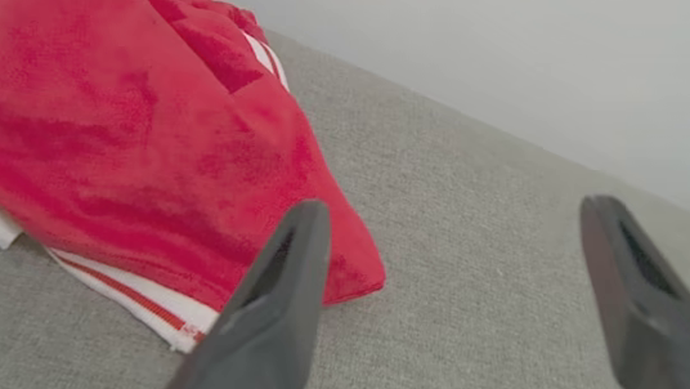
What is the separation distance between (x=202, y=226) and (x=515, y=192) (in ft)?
0.712

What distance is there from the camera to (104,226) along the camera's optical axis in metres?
0.237

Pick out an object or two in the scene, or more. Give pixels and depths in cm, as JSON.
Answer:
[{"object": "garment", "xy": [23, 88], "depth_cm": 22.8}]

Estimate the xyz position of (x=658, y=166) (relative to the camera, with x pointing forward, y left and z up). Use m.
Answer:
(0.635, -0.331, 0.027)

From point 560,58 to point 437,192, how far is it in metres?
0.293

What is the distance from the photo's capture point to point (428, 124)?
41.3cm

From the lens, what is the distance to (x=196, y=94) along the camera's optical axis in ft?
0.753

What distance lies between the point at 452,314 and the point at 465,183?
0.106 meters

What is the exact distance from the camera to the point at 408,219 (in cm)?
33.0

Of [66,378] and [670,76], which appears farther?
[670,76]

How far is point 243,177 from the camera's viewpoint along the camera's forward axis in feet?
0.758

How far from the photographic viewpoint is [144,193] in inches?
9.04

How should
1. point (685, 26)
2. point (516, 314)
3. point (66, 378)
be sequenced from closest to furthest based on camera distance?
point (66, 378) → point (516, 314) → point (685, 26)

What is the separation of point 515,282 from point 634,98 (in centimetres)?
36.1

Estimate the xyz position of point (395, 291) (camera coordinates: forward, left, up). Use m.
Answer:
(0.291, -0.023, -0.043)

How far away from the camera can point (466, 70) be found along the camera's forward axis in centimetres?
58.7

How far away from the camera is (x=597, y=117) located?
60.6cm

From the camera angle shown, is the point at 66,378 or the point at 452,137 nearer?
the point at 66,378
